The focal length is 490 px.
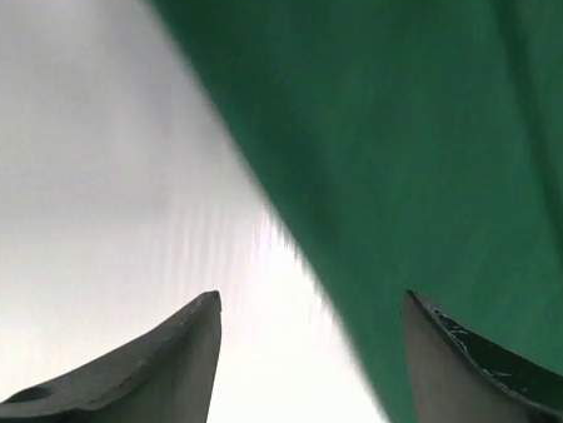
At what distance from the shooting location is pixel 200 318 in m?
0.126

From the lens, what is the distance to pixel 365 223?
198 millimetres

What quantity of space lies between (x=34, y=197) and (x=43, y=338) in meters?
0.057

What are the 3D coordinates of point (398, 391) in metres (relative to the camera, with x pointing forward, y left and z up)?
(0.238, -0.058, -0.090)

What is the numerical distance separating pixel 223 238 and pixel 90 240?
4.8 centimetres

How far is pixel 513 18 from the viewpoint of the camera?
0.180 metres

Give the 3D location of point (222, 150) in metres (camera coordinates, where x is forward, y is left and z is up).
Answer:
(0.178, 0.021, 0.022)

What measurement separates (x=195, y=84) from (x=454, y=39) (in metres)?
0.094

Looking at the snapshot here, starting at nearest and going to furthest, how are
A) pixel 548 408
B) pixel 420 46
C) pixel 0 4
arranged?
pixel 548 408 → pixel 0 4 → pixel 420 46

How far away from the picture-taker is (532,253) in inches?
8.83

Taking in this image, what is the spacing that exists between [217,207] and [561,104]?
0.482 feet

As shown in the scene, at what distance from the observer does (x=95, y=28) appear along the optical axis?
0.157 metres

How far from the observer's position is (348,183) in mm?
191

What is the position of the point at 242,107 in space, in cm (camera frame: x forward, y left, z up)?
(17.2, 1.3, 3.6)

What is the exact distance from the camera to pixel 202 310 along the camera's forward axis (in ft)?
0.426

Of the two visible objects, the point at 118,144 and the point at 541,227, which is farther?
the point at 541,227

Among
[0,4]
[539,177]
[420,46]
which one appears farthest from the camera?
[539,177]

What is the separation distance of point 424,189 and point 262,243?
0.070m

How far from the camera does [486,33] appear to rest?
0.592 feet

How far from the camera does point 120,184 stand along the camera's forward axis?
0.176 meters

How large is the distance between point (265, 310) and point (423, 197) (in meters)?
0.081
